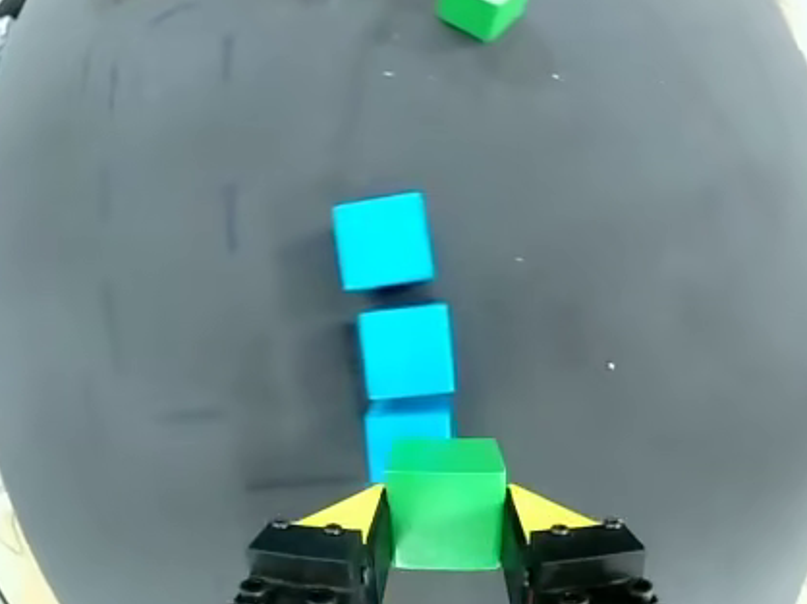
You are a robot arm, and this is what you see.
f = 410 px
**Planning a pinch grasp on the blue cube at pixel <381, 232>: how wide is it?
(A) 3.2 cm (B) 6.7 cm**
A

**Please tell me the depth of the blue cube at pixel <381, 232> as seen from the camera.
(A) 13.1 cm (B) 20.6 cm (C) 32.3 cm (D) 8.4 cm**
A

